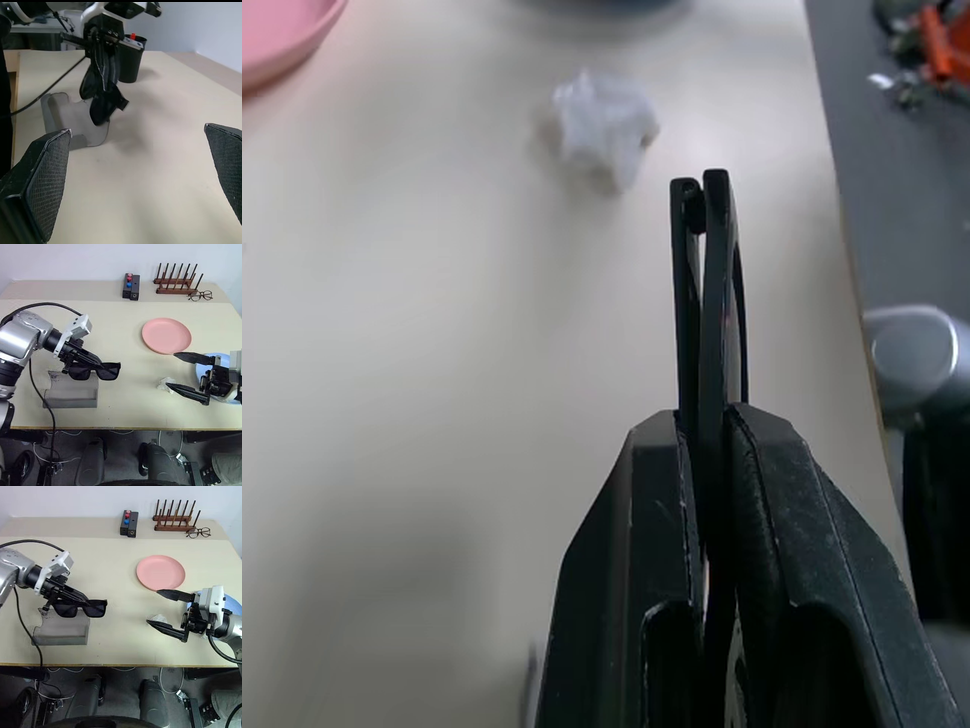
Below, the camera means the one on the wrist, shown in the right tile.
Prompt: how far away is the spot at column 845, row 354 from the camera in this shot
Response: The spot at column 845, row 354 sits 0.267 metres from the camera.

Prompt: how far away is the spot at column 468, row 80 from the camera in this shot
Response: The spot at column 468, row 80 sits 0.291 metres from the camera.

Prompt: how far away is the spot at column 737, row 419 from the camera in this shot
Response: The spot at column 737, row 419 sits 0.084 metres from the camera.

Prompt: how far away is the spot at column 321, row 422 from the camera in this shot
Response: The spot at column 321, row 422 sits 0.202 metres from the camera.

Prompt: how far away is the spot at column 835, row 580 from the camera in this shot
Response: The spot at column 835, row 580 sits 0.058 metres from the camera.

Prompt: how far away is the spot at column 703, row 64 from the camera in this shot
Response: The spot at column 703, row 64 sits 0.342 metres from the camera.

